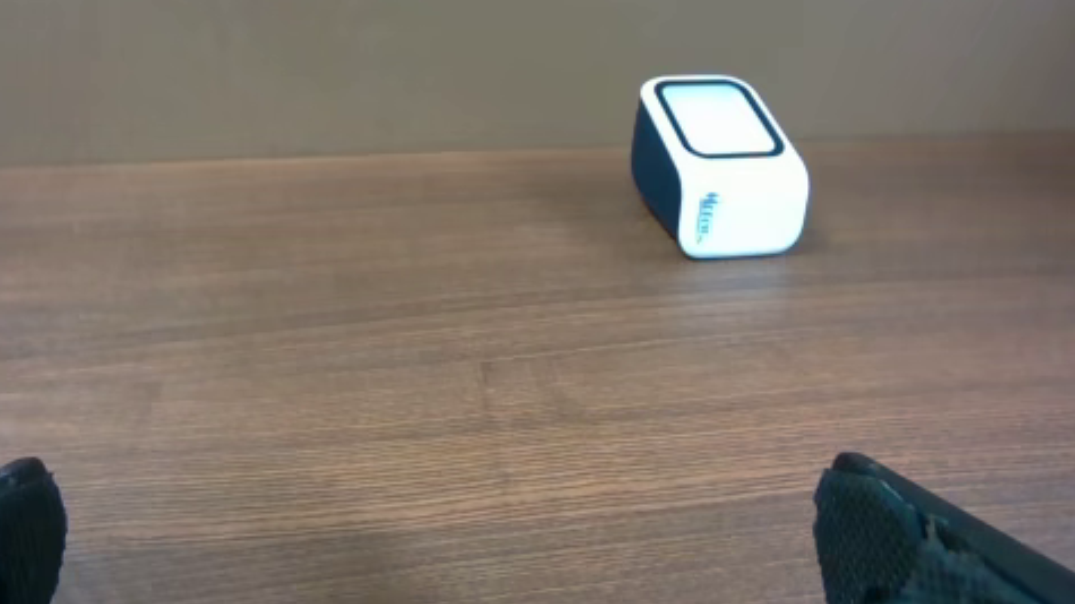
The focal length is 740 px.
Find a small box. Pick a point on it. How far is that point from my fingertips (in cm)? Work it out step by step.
Where the fingertips would meet: at (436, 499), depth ≈ 9.5 cm
Small box: at (720, 173), depth ≈ 46.2 cm
Forward = object depth - fingertip depth = 46.2 - 9.5 = 36.7 cm
Right of the fingertips ≈ 17.5 cm
Down from the fingertips ≈ -7.5 cm
Straight-line distance = √(forward² + right² + down²) = √(36.7² + 17.5² + (-7.5)²) = 41.3 cm
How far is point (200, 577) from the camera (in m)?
0.274
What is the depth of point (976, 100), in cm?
68.1
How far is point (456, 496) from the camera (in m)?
0.311
